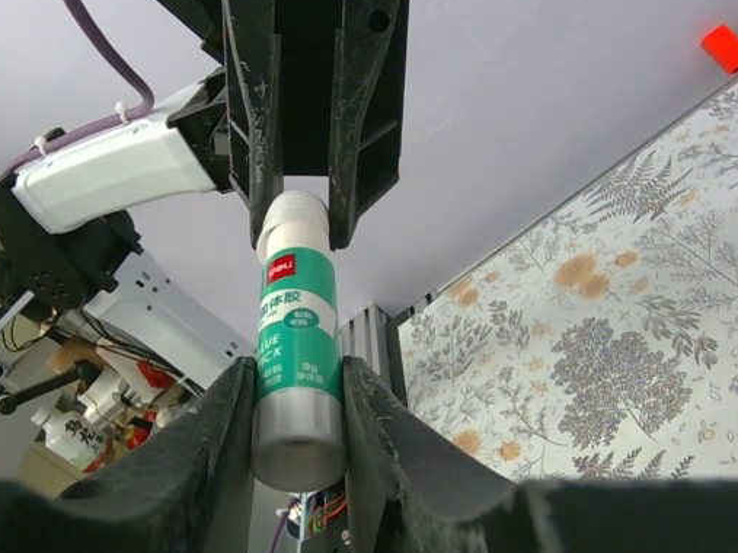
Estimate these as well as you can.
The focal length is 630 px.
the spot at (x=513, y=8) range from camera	747 millimeters
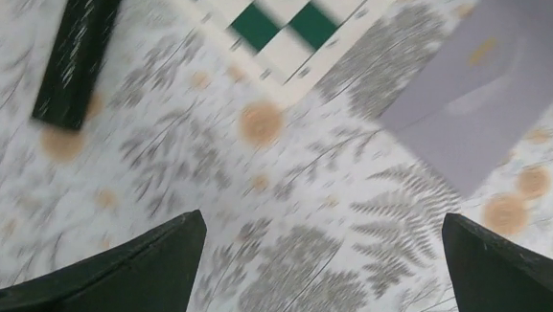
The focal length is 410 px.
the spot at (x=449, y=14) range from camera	365 millimeters
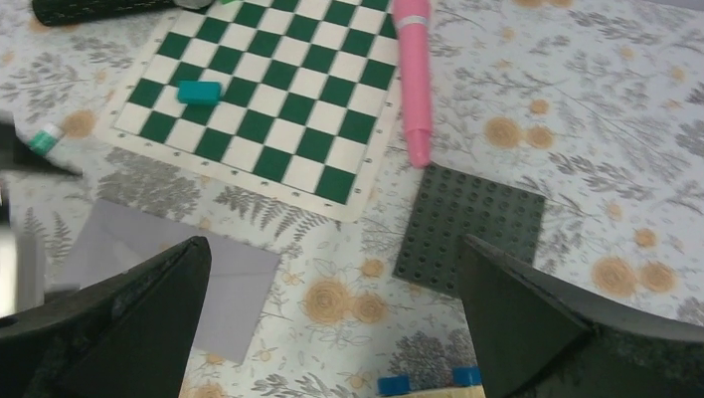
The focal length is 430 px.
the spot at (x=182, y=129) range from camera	491 millimeters
